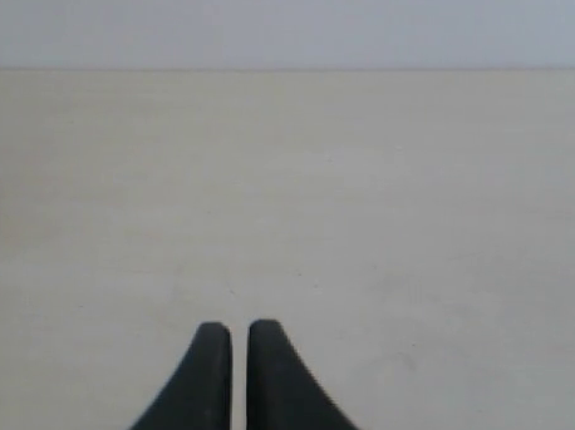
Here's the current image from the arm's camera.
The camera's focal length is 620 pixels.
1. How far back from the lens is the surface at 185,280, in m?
0.408 metres
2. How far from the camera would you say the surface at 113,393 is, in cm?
33.7 centimetres
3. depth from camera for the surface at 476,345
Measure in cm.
35.7 centimetres
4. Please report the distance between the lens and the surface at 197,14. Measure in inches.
25.6 inches
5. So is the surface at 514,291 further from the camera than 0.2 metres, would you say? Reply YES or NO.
YES
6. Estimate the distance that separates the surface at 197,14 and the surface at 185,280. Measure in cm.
35.4 centimetres
